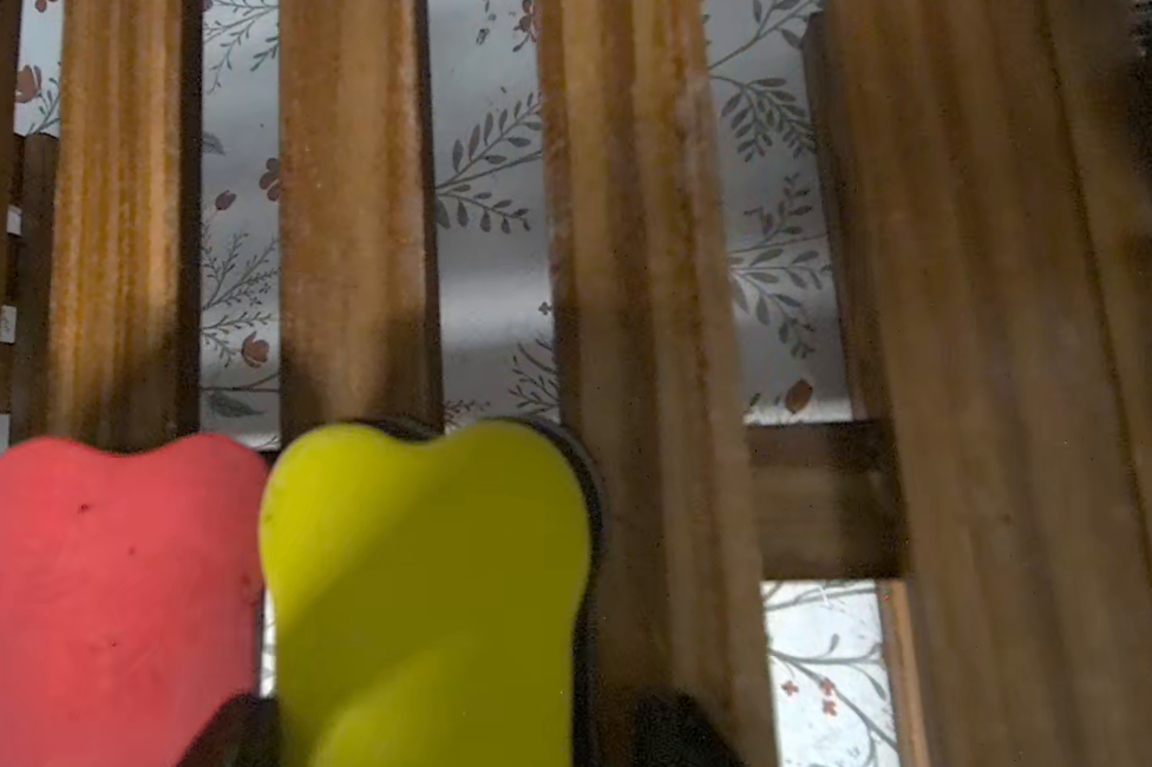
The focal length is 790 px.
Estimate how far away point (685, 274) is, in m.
0.11
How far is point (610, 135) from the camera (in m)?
0.11
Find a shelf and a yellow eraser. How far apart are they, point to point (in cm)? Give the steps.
Shelf: pixel (351, 82), depth ≈ 12.4 cm
Yellow eraser: pixel (426, 557), depth ≈ 9.1 cm
Difference across the image ≈ 6.0 cm
Depth difference = 12.4 − 9.1 = 3.3 cm
Distance = √(difference across the image² + depth difference²) = √(6.0² + 3.3²) = 6.8 cm
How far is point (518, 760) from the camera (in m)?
0.08
